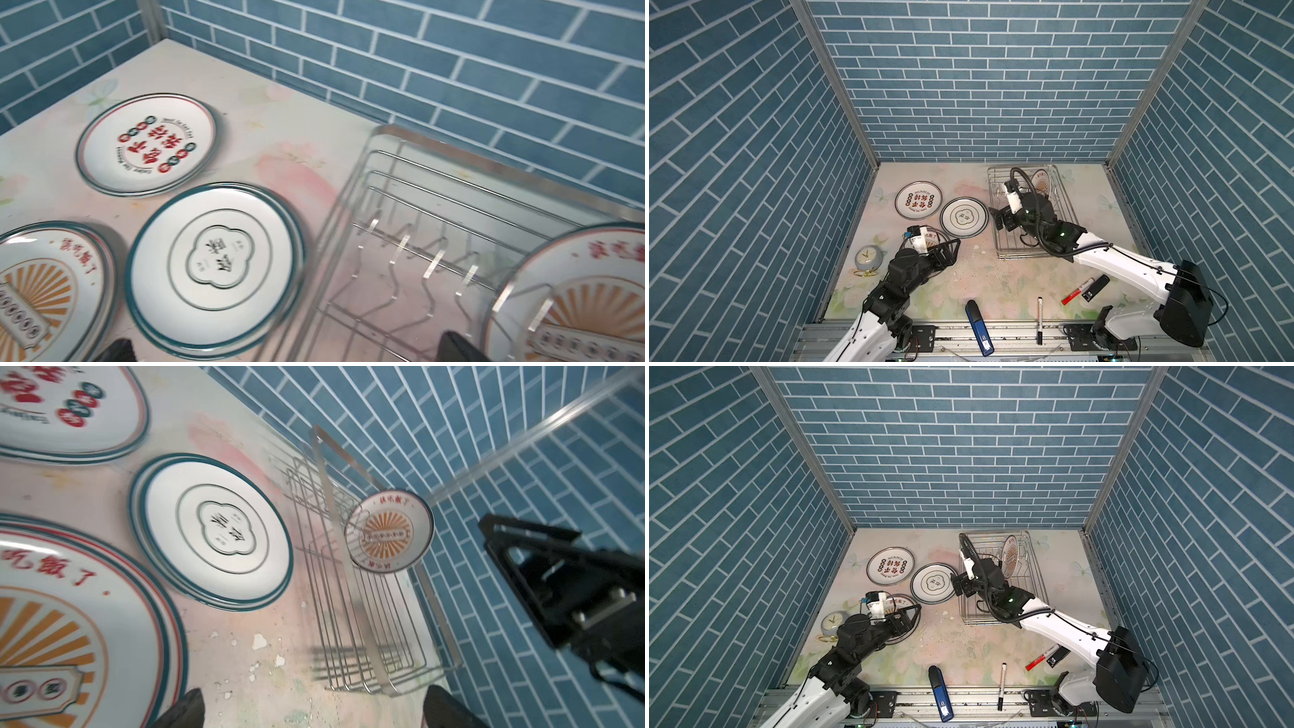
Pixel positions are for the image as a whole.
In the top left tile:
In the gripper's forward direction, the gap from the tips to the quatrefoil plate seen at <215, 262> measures 21 cm.
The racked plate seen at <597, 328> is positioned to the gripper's right.
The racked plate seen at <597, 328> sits 23 cm from the camera.
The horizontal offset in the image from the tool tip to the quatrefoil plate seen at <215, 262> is 7 cm to the left.
